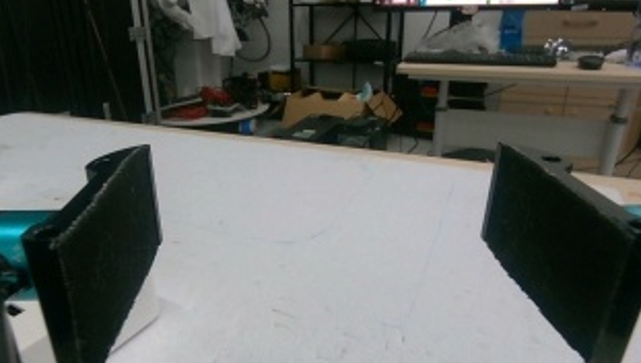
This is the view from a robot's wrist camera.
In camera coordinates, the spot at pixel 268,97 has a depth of 3.47 m.
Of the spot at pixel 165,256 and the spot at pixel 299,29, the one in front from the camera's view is the spot at pixel 165,256.
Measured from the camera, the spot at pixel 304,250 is 0.29 m away.
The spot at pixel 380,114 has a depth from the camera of 2.71 m.
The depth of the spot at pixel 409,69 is 1.40 m.
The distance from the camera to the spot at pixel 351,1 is 3.08 m.
